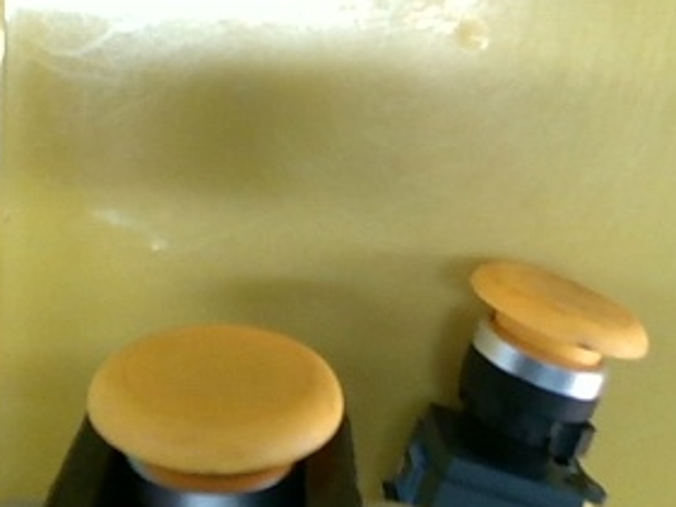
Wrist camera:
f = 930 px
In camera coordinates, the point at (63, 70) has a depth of 21 centimeters.
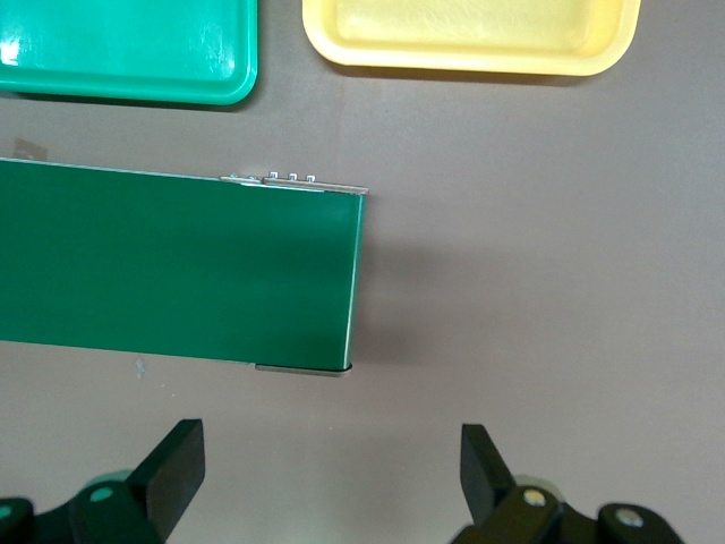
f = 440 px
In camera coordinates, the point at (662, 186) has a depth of 40 centimeters.
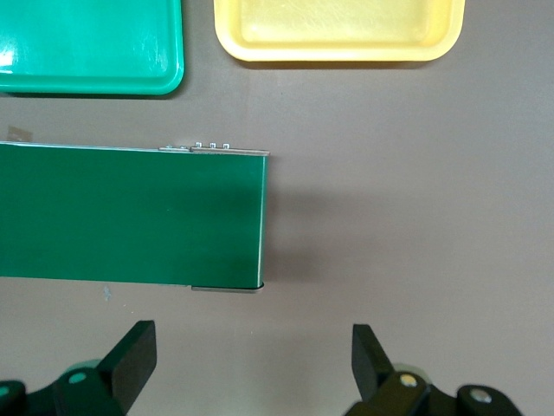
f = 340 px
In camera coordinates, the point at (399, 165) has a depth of 42 centimeters.
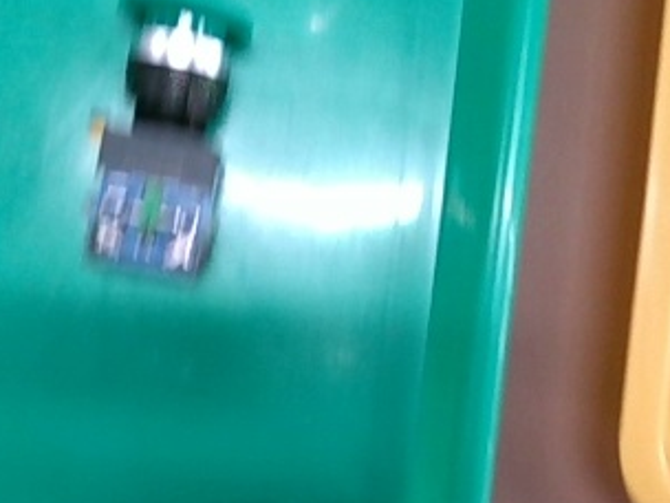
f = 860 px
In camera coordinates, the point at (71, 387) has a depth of 27 centimeters.
